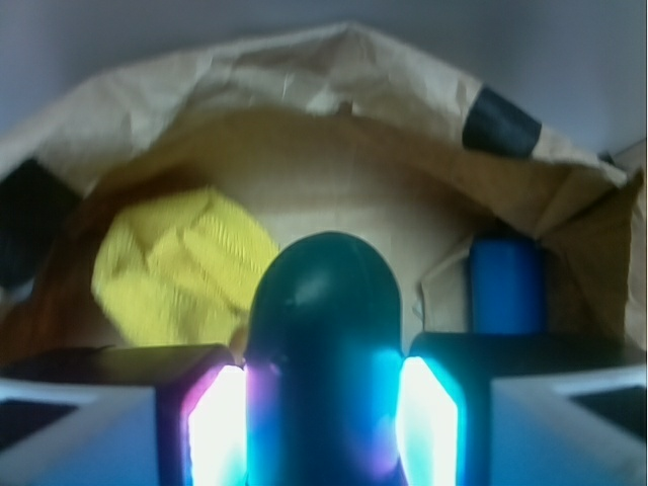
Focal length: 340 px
Q: Estimate the camera's range to the spot at pixel (521,291). In inches, please. Roughly is fine. Just the number.
A: 6
Q: Using depth, how far is the spot at pixel (521,291) from the spot at pixel (23,204)? In inches, please. Roughly is fine. Just the number.
A: 8
Q: Is the spot at pixel (388,208) nearer to the camera than the spot at pixel (181,75), or the other way round?
A: spot at pixel (181,75)
Q: Distance between the spot at pixel (404,187) and the spot at pixel (181,75) please
In inches, please. Roughly is fine. Just the number.
A: 5
Q: Of the spot at pixel (390,209) and the spot at pixel (23,204), which is a longer way from the camera?
A: spot at pixel (390,209)
Q: What is the true 3D distance from the spot at pixel (390,209) to the spot at pixel (171,74)? In inches, please. Roughly is fine. Just the number.
A: 5
